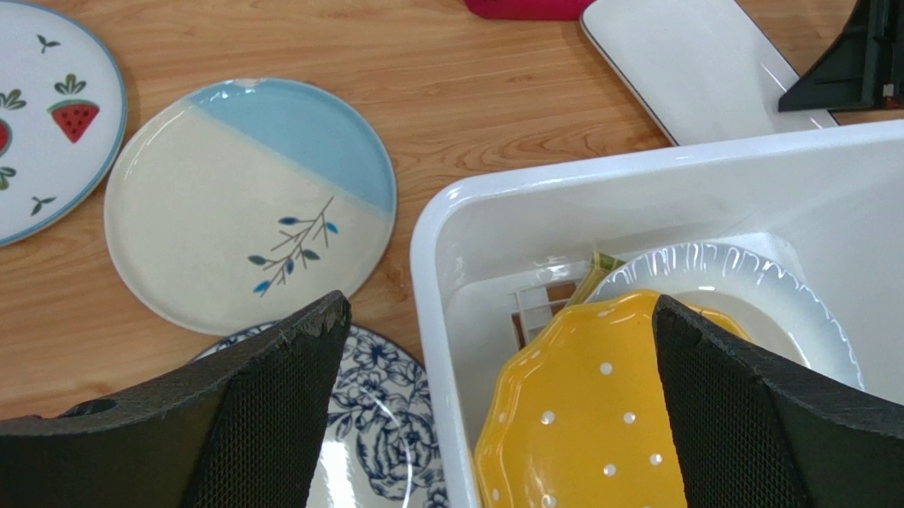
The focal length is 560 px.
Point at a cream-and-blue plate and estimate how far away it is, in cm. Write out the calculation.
Pixel: (243, 201)
Edge pixels: (108, 247), (387, 154)
Size in the image = sqrt((387 - 108)^2 + (247 - 154)^2) = 294 px
Physical size: about 20.9 cm
Depth = focal length * physical size / size in the image = 560 * 20.9 / 294 = 39.8 cm
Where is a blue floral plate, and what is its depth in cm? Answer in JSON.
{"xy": [384, 437], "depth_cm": 38.2}
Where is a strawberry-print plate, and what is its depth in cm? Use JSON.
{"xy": [18, 117], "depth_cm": 41.3}
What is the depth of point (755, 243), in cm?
45.9
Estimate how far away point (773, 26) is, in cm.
56.8
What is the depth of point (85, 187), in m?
0.400
